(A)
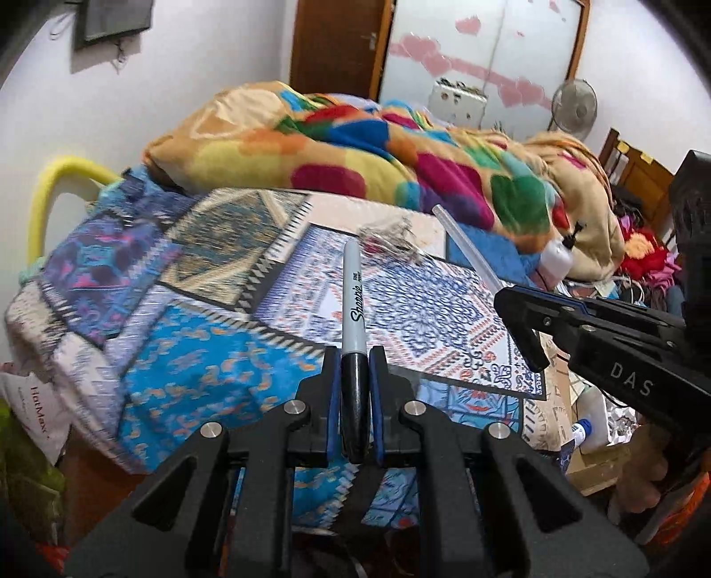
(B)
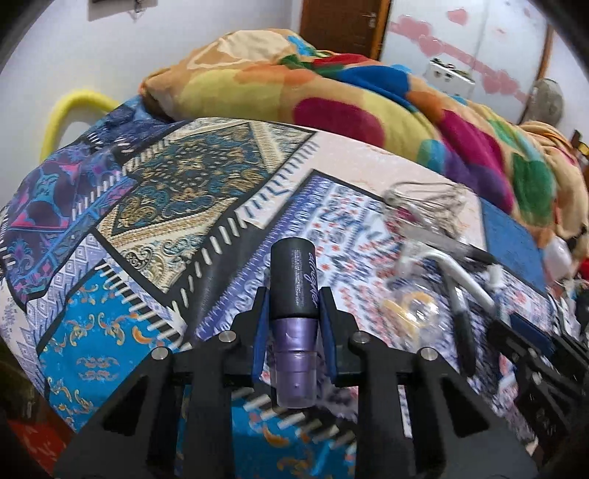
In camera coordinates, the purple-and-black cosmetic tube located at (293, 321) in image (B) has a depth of 10.3 cm.
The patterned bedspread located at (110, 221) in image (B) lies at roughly 15.6 cm from the camera.
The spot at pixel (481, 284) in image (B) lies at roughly 14.2 cm from the camera.
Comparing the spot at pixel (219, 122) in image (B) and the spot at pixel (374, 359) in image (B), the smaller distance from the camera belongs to the spot at pixel (374, 359) in image (B).
